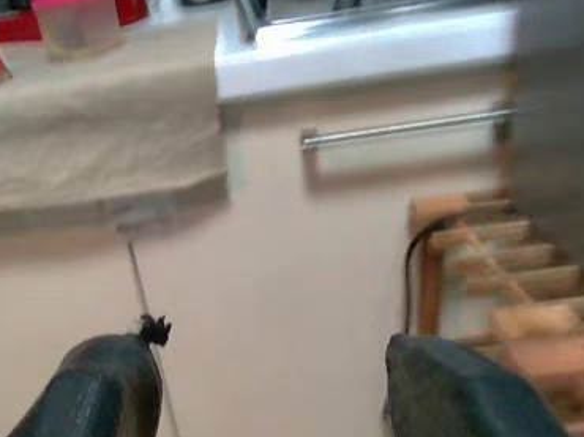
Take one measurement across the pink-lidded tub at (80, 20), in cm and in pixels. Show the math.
Real size ≈ 8.2 cm
Endpoints: (40, 31), (115, 12)
Apparent size = √((115 - 40)² + (31 - 12)²) = 77 px
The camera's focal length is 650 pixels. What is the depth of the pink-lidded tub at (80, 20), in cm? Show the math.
Depth = focal length × real size / apparent size = 650 × 8.2 / 77 = 69.2 cm
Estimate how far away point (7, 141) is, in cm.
60.3
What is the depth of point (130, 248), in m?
0.69
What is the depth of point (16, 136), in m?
0.60
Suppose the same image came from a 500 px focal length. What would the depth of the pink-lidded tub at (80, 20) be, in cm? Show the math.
Depth = focal length × real size / apparent size = 500 × 8.2 / 77 = 53.2 cm
